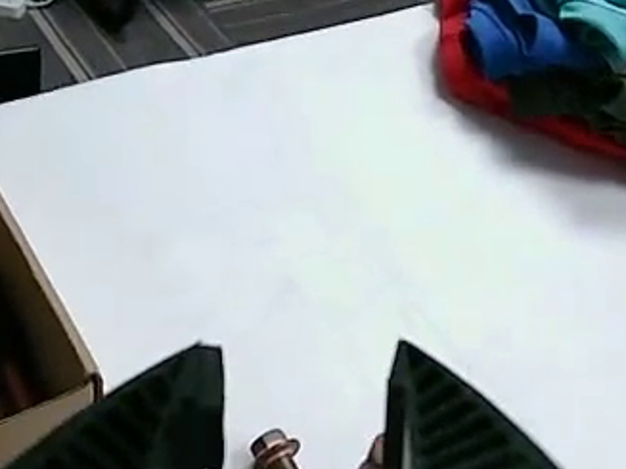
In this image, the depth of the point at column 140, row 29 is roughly 1.492 m.
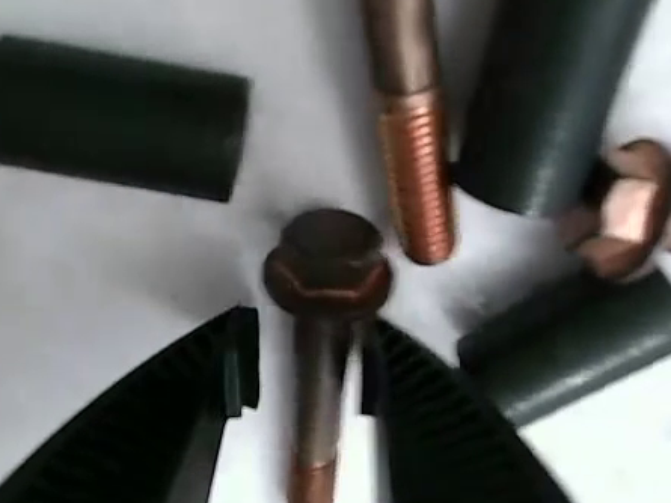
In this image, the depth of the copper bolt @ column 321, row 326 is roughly 0.124 m.
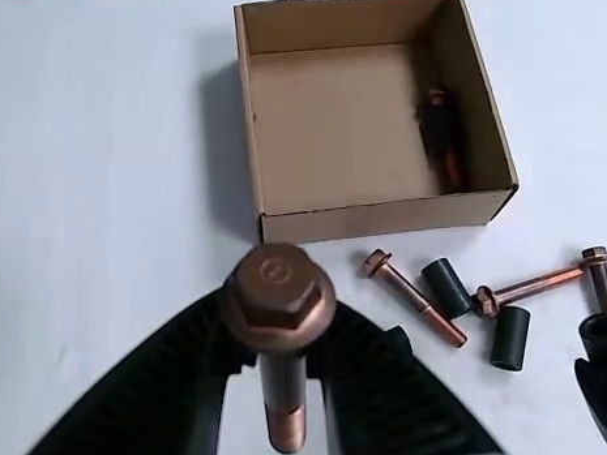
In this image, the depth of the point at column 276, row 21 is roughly 0.383 m.
